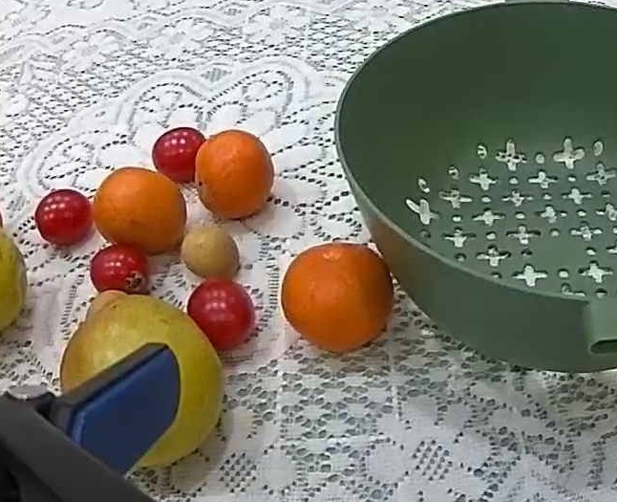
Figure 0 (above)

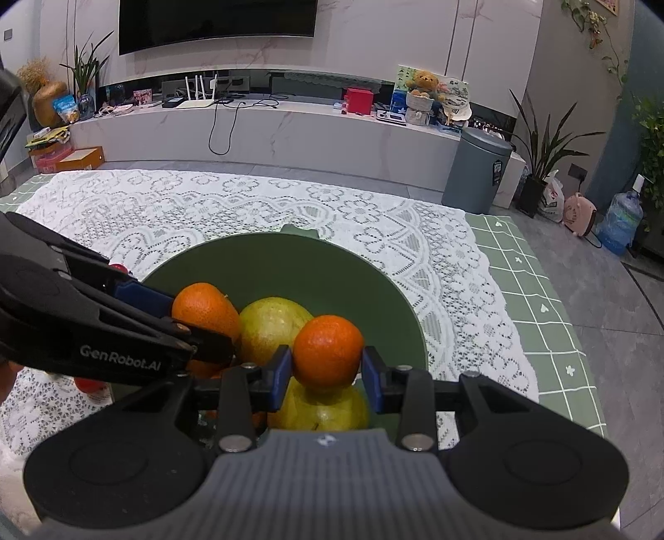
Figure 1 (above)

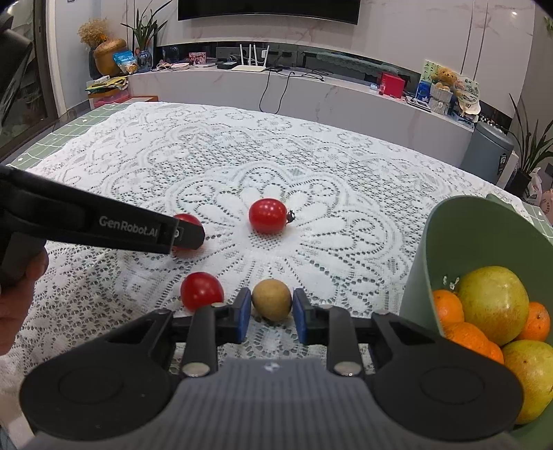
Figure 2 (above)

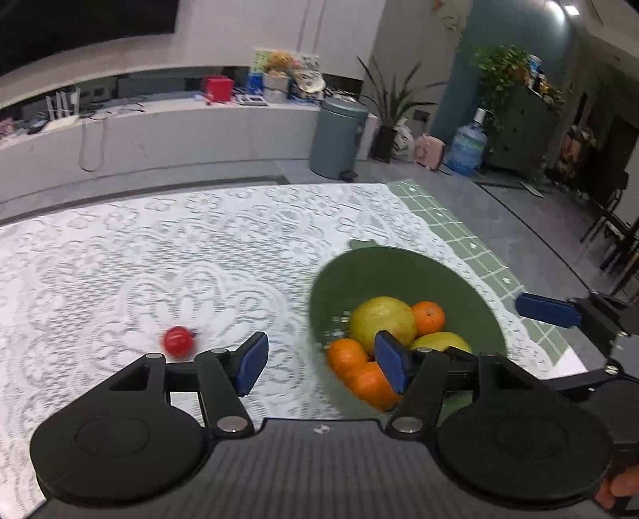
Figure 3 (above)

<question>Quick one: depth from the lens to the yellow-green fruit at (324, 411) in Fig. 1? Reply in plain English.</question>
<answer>The yellow-green fruit at (324, 411) in Fig. 1 has a depth from the camera of 16.2 cm.</answer>
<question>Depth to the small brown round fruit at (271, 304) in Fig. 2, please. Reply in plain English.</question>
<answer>The small brown round fruit at (271, 304) in Fig. 2 lies at roughly 13.7 cm from the camera.</answer>
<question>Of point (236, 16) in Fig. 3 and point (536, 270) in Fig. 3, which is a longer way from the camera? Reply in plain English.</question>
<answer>Of point (236, 16) in Fig. 3 and point (536, 270) in Fig. 3, the more remote from the camera is point (536, 270) in Fig. 3.</answer>
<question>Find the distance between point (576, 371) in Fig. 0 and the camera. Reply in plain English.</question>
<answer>Looking through the camera, point (576, 371) in Fig. 0 is about 25.4 cm away.</answer>
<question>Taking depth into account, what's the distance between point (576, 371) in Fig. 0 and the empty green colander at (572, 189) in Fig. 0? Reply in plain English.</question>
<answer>The real-world distance between point (576, 371) in Fig. 0 and the empty green colander at (572, 189) in Fig. 0 is approximately 12.8 cm.</answer>
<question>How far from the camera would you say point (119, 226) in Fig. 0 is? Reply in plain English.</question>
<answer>From where the picture was taken, point (119, 226) in Fig. 0 is about 33.6 cm away.</answer>
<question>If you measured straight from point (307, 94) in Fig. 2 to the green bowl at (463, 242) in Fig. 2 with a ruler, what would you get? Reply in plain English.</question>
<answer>The vector from point (307, 94) in Fig. 2 to the green bowl at (463, 242) in Fig. 2 has a length of 138.2 cm.</answer>
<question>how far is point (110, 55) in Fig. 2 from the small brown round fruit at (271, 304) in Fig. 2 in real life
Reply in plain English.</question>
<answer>Point (110, 55) in Fig. 2 lies at a distance from the small brown round fruit at (271, 304) in Fig. 2 of about 238.2 cm.</answer>
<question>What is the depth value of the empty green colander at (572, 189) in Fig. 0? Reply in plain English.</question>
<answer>The scene depth at the empty green colander at (572, 189) in Fig. 0 is 35.0 cm.</answer>
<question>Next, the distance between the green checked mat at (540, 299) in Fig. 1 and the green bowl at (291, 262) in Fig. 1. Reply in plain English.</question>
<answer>The green checked mat at (540, 299) in Fig. 1 and the green bowl at (291, 262) in Fig. 1 sit about 32.9 cm from each other.</answer>
